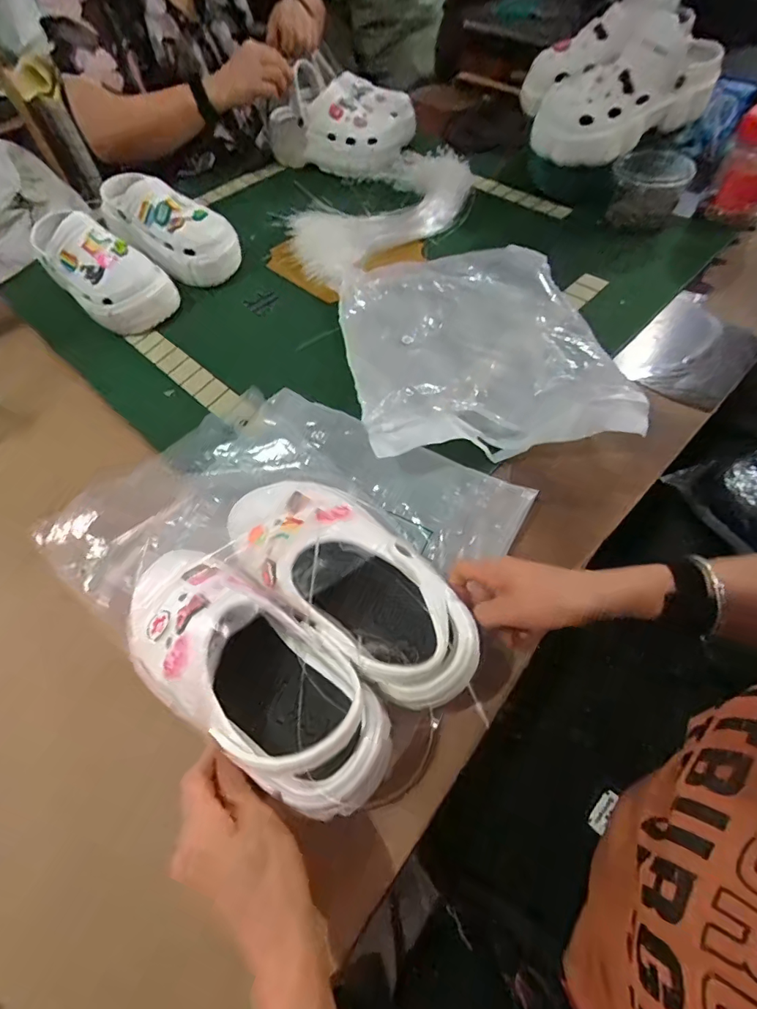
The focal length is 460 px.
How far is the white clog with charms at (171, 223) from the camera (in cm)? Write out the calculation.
Edges: (100, 189), (238, 269)
Real size ≈ 24.3 cm
Apparent size = √((238 - 100)² + (269 - 189)²) = 160 px
Depth = focal length · real size / apparent size = 460 · 24.3 / 160 = 69.9 cm
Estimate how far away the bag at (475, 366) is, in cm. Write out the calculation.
Edges: (355, 391), (644, 393)
Real size ≈ 36.9 cm
Apparent size = √((644 - 355)² + (393 - 391)²) = 289 px
Depth = focal length · real size / apparent size = 460 · 36.9 / 289 = 58.7 cm
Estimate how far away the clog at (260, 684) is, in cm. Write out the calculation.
Edges: (137, 580), (376, 790)
Real size ≈ 22.4 cm
Apparent size = √((376 - 137)² + (790 - 580)²) = 318 px
Depth = focal length · real size / apparent size = 460 · 22.4 / 318 = 32.4 cm
